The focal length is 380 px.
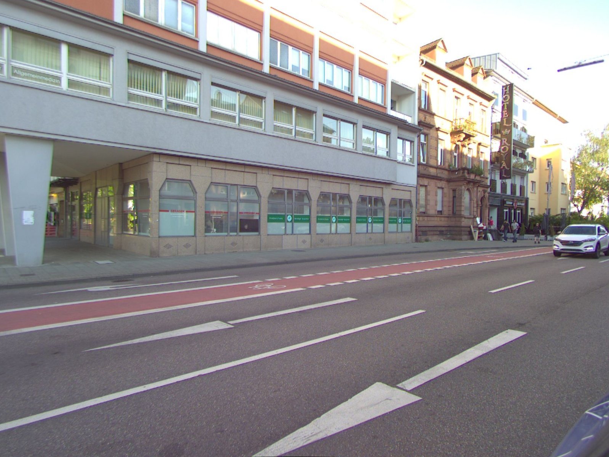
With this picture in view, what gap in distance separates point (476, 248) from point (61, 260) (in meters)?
23.0

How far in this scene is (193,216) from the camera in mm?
15937

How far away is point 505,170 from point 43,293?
37352 millimetres

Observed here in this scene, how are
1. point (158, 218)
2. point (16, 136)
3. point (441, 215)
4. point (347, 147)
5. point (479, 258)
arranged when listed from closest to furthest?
1. point (16, 136)
2. point (158, 218)
3. point (479, 258)
4. point (347, 147)
5. point (441, 215)

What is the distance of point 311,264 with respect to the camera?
566 inches

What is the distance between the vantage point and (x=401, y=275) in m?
11.3

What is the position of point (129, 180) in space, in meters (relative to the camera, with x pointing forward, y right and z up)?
(16.68, -7.85, 2.08)

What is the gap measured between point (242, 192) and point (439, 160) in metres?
18.5

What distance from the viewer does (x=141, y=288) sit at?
9000 mm

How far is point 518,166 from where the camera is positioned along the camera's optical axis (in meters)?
40.3

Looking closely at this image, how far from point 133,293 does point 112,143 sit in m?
7.25

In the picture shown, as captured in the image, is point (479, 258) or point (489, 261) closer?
point (489, 261)

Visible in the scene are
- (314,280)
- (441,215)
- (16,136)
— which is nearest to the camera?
(314,280)

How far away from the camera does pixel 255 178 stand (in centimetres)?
1802

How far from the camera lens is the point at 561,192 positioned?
45614mm

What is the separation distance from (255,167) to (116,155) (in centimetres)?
604

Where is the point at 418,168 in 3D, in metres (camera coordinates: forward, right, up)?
(27.86, 8.34, 4.20)

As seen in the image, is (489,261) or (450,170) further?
(450,170)

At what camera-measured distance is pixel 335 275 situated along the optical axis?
1132cm

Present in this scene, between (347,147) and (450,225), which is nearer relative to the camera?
(347,147)

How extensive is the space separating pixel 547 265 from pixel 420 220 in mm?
13949

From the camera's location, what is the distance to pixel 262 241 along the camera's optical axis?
18.3 m

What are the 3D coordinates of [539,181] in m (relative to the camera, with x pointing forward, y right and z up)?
(46.15, 28.18, 5.44)
